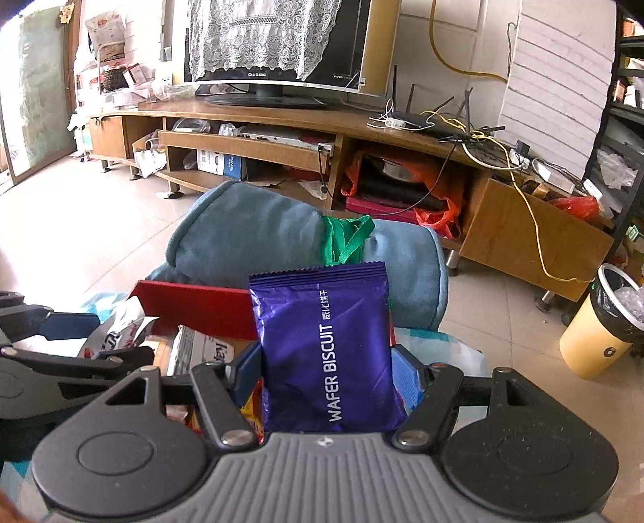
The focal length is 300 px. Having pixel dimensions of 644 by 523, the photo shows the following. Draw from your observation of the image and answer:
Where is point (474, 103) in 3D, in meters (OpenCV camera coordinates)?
(0.508, -0.606, 0.802)

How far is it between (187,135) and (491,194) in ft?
3.060

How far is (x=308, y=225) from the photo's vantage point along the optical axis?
38.8 centimetres

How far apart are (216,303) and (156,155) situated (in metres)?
1.054

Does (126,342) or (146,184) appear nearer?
(126,342)

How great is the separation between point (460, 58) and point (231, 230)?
3.184ft

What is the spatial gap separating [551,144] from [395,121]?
0.587 m

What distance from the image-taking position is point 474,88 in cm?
77.2

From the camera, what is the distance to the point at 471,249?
73.1 centimetres

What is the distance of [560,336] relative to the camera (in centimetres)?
72.8

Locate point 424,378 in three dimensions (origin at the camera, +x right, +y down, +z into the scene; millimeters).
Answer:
(33, 33, 94)

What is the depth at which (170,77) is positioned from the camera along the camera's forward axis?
0.927 m

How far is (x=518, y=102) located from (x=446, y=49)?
298 millimetres

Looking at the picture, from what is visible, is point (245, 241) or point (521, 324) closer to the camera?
point (245, 241)

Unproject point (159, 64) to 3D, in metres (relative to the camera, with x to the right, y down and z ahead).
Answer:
(-0.777, -1.009, 0.966)

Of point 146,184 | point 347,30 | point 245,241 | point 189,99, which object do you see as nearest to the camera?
point 245,241

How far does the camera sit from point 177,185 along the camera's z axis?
1.072 metres

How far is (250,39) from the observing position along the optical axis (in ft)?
2.471

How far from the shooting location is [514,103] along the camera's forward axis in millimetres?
722

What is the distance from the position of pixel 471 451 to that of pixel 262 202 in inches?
15.67

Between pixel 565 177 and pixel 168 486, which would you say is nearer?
pixel 168 486

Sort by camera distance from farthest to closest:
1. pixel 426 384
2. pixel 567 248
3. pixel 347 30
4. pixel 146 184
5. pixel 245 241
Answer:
pixel 146 184, pixel 347 30, pixel 567 248, pixel 245 241, pixel 426 384

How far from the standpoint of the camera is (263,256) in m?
0.332
